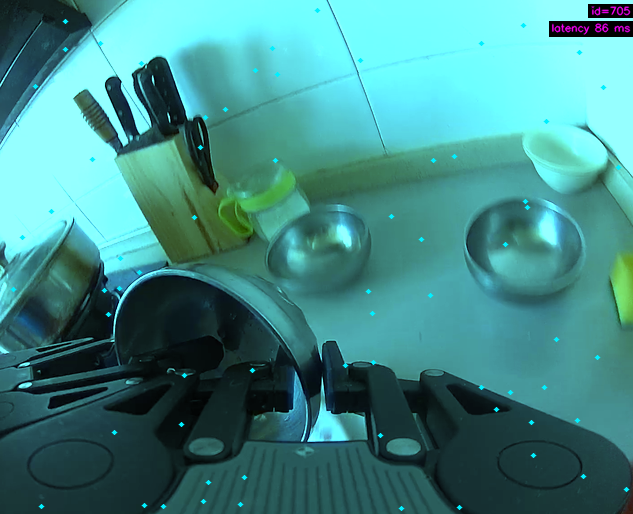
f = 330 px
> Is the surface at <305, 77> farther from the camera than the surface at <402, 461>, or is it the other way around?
surface at <305, 77>
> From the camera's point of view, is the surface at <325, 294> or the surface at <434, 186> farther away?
surface at <434, 186>
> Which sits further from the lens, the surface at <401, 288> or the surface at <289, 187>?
surface at <289, 187>
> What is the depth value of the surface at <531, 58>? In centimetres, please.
30.2
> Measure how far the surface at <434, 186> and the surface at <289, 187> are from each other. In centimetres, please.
19.7
